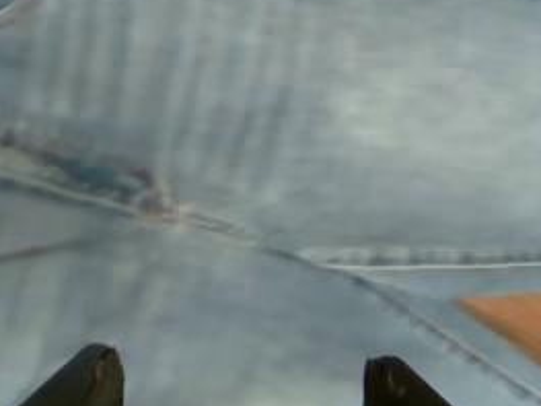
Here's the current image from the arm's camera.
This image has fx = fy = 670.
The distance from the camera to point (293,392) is 449 millimetres.
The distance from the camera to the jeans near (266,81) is 429 millimetres.
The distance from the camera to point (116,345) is 429 millimetres.
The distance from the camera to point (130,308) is 429 millimetres.
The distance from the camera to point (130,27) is 413 millimetres.
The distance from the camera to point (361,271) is 448 millimetres.
